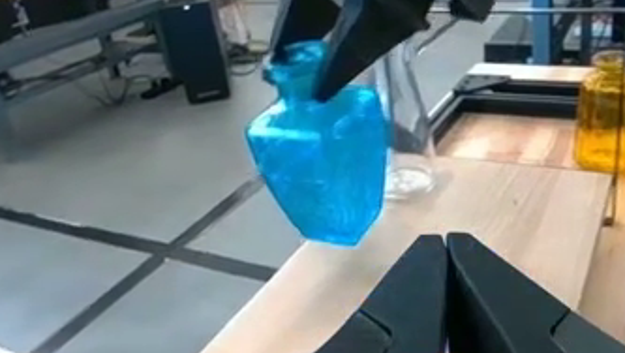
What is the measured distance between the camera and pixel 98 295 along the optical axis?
6.724ft

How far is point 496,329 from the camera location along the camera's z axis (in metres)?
0.07

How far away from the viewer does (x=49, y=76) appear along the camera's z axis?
368.5cm

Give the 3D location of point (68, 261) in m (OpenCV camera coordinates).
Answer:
(-0.843, 0.297, 2.267)

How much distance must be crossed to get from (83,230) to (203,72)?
136.0 centimetres

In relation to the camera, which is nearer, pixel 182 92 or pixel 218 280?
pixel 218 280

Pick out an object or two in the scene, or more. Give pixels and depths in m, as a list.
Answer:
- held vase (320, 153): 0.384 m

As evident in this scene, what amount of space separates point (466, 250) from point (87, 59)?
4.25 m

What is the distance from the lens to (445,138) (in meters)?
0.68

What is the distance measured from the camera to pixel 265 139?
395 mm

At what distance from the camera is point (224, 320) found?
181.7 centimetres

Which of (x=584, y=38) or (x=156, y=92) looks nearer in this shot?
(x=584, y=38)

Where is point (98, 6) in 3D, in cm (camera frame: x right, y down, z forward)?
(-125.1, -101.0, 375.8)

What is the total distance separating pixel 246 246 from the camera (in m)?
2.14

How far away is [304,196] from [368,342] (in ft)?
1.14

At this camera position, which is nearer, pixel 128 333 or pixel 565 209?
pixel 565 209

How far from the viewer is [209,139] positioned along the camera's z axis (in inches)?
120.54

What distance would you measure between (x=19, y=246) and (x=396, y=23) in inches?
94.07
